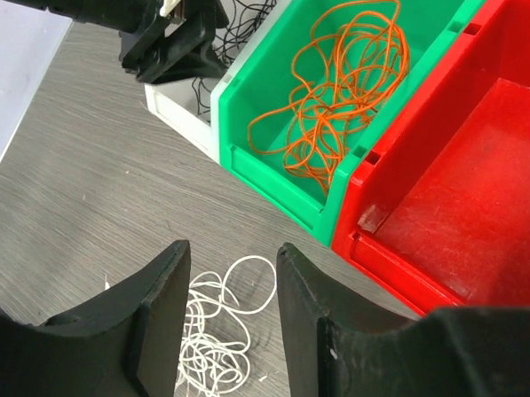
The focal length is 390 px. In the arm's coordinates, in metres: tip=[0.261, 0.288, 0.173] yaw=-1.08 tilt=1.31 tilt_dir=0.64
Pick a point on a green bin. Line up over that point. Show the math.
Green bin: pixel (284, 200)
Spot straight below the gripper: (340, 303)
Gap right in the image ≈ -0.023 m
Gap up in the image ≈ 0.070 m
Image right, in the arm's axes = (cos(yaw), sin(yaw)) = (cos(-1.08), sin(-1.08)) = (0.471, -0.882)
Image up, in the arm's axes = (-sin(yaw), cos(yaw)) = (0.882, 0.471)
Move = gap right × image right + gap up × image up = -0.023 × (0.471, -0.882) + 0.070 × (0.882, 0.471) = (0.051, 0.053) m
New position = tip + move = (0.261, 0.288) + (0.051, 0.053) = (0.312, 0.341) m
Distance to move = √(0.051² + 0.053²) = 0.074 m
Lined up to begin with (within 0.02 m)? 0.074 ≥ 0.02, so no
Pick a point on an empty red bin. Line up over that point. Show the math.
Empty red bin: pixel (506, 164)
Spot straight below the gripper: (340, 303)
Gap right in the image ≈ 0.121 m
Gap up in the image ≈ 0.079 m
Image right, in the arm's axes = (cos(yaw), sin(yaw)) = (cos(-1.08), sin(-1.08)) = (0.471, -0.882)
Image up, in the arm's axes = (-sin(yaw), cos(yaw)) = (0.882, 0.471)
Move = gap right × image right + gap up × image up = 0.121 × (0.471, -0.882) + 0.079 × (0.882, 0.471) = (0.127, -0.070) m
New position = tip + move = (0.261, 0.288) + (0.127, -0.070) = (0.388, 0.218) m
Distance to move = √(0.127² + (-0.070)²) = 0.145 m
Lined up to begin with (within 0.02 m)? 0.145 ≥ 0.02, so no
